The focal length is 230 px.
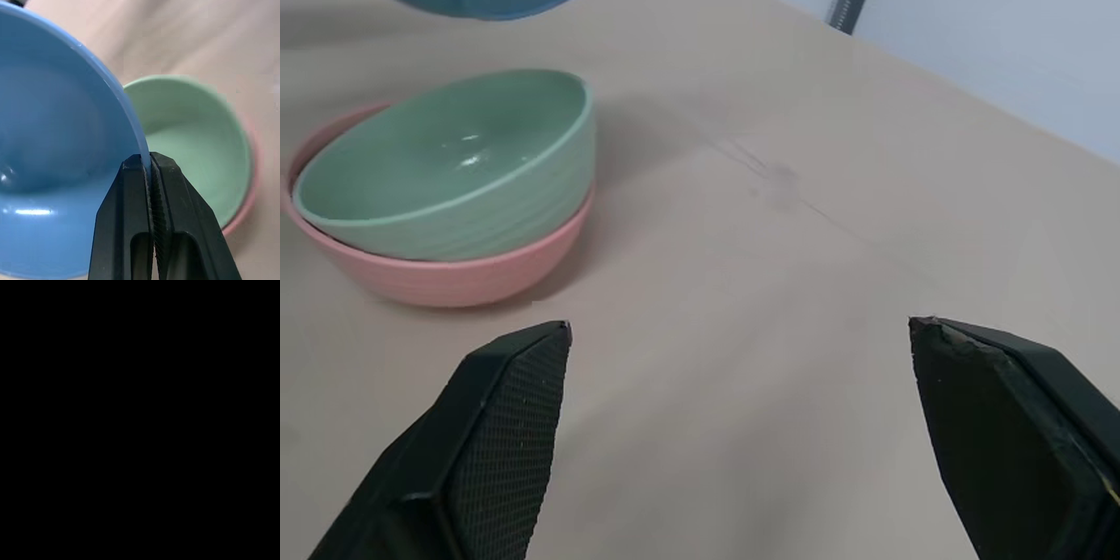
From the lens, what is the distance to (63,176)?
5.59 inches

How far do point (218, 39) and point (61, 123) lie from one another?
0.207m

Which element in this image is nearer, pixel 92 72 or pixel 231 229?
pixel 92 72

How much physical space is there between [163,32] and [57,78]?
22.9 centimetres

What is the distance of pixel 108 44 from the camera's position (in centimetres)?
34.5

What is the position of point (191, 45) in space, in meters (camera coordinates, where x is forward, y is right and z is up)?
(0.268, 0.058, 0.108)

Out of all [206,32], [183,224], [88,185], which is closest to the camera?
[183,224]

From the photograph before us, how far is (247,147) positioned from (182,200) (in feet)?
0.425

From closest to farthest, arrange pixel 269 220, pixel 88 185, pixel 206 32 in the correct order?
1. pixel 88 185
2. pixel 269 220
3. pixel 206 32

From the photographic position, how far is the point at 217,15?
10.22 inches

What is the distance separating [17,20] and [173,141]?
0.189 m

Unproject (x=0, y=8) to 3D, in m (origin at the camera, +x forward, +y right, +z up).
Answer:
(0.065, -0.041, 0.039)

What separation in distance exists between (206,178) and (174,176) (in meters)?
0.149

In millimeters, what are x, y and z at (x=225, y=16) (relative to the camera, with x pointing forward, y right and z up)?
(254, 92, 133)

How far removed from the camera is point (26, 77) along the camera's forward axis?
109mm

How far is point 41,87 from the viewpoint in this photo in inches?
4.36

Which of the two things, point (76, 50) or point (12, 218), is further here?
point (12, 218)

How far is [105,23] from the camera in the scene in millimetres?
360

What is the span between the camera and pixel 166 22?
295 millimetres

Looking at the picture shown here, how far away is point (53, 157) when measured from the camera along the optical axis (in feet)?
0.448

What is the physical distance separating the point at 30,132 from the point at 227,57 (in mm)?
206

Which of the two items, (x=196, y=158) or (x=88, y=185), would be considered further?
(x=196, y=158)

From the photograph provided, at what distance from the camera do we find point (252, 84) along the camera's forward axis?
0.221 metres
